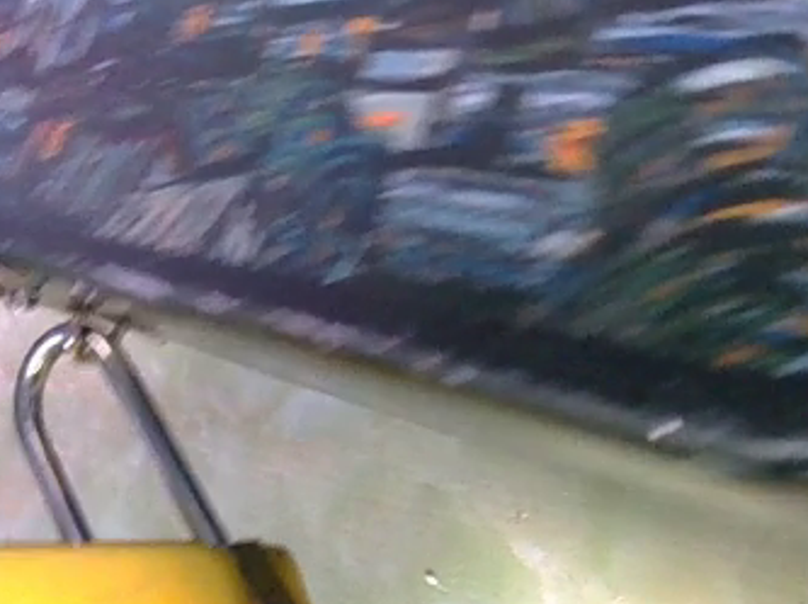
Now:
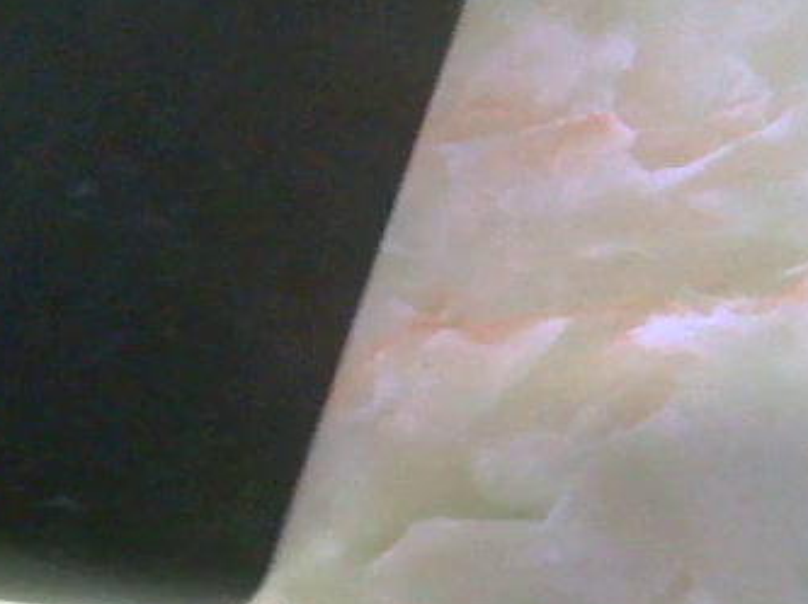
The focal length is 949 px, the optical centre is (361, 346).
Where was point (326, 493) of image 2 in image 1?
hidden
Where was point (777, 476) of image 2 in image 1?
out of view
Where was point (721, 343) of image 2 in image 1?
out of view
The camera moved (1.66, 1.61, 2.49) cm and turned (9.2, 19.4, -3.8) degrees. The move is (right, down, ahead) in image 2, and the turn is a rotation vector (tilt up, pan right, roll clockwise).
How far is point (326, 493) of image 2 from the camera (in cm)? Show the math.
Match in image 1: hidden, so can't triangulate
Depth ~ 14.3 cm
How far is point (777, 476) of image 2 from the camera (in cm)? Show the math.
Match in image 1: out of view, so can't triangulate
Depth ~ 11.8 cm
